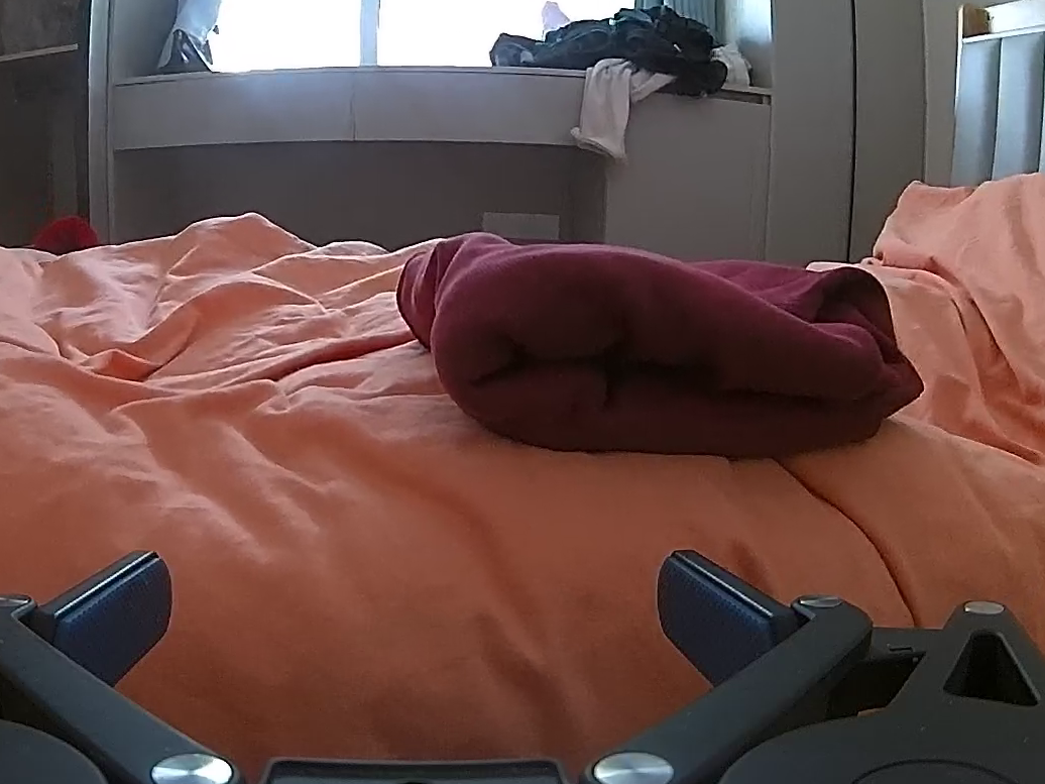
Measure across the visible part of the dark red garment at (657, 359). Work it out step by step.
Real size ≈ 7.6 cm
Edge pixels: (649, 453), (666, 257)
Apparent size = sqrt((666 - 649)^2 + (453 - 257)^2) = 197 px
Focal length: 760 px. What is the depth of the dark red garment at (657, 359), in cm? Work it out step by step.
Distance from the camera = focal length * real size / apparent size = 760 * 7.6 / 197 = 29.3 cm
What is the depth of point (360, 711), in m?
0.199
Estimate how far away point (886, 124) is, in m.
1.819
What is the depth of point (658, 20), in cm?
185.8
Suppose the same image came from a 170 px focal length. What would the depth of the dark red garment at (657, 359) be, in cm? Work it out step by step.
Distance from the camera = focal length * real size / apparent size = 170 * 7.6 / 197 = 6.6 cm
